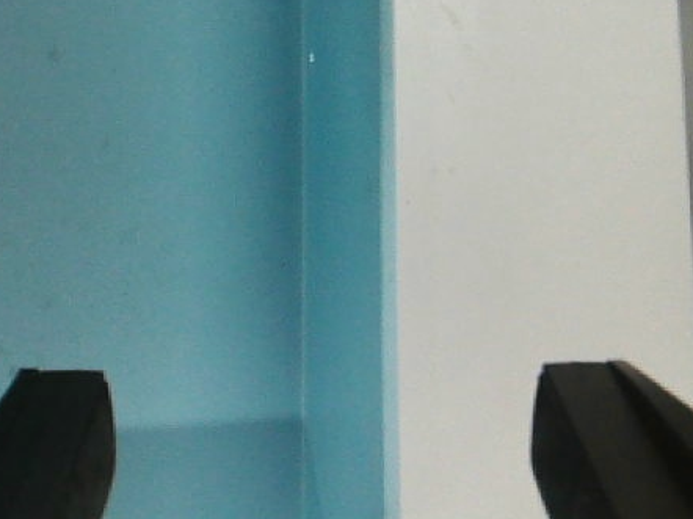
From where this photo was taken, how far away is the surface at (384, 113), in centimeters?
roughly 21.2 cm

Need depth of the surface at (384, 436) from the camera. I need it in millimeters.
roughly 214 mm

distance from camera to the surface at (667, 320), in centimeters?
roughly 32.0 cm

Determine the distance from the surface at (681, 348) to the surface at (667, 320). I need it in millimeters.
roughly 13 mm

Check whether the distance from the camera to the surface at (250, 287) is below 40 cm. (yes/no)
yes

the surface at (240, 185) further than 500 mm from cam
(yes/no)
no

